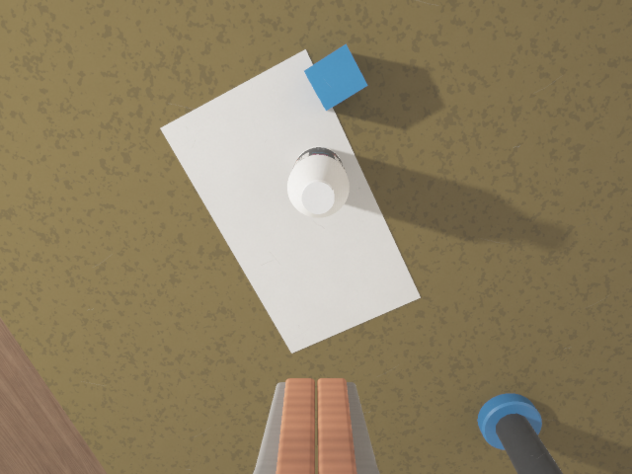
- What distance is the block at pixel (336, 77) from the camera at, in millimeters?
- Approx. 457 mm.
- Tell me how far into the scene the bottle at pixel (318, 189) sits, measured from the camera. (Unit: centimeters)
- Approx. 38.1 cm.
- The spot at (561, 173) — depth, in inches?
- Approx. 21.5 in.
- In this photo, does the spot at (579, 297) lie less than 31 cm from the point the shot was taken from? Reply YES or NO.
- NO.
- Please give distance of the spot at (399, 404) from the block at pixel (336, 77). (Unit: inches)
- Approx. 19.1 in.
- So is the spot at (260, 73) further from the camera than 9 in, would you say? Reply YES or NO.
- YES.
